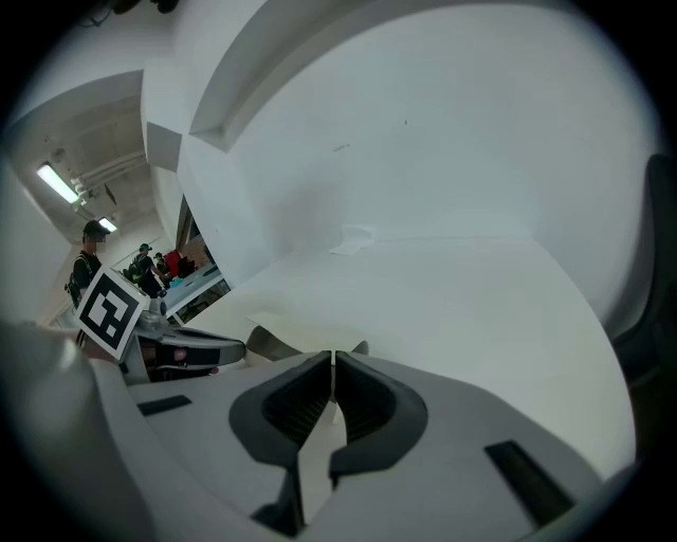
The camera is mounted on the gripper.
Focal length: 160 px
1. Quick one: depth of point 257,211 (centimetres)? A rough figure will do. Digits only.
68
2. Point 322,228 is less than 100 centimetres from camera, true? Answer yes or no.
Yes
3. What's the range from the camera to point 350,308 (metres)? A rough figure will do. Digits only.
0.25
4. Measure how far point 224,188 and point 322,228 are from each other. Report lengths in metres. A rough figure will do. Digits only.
0.53
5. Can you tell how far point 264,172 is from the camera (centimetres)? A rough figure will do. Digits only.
53
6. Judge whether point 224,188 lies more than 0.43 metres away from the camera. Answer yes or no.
Yes
